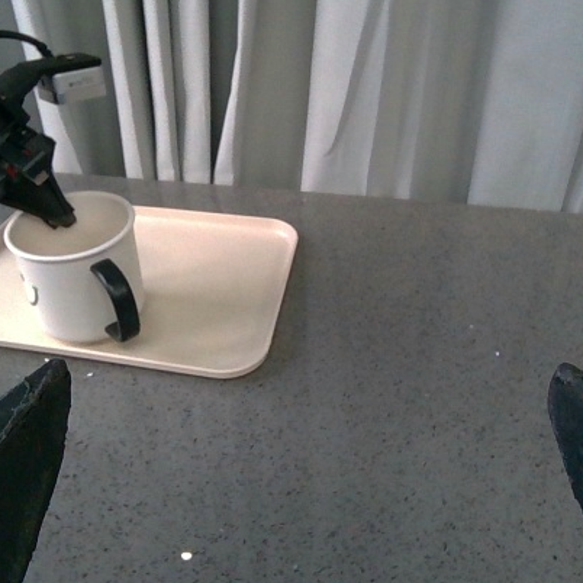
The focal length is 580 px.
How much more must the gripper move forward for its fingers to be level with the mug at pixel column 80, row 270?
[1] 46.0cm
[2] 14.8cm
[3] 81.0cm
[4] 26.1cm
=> 4
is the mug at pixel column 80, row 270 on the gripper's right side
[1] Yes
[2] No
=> 2
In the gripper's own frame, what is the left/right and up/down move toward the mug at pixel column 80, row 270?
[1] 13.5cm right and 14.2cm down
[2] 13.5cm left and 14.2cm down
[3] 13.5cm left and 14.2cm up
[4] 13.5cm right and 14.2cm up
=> 2
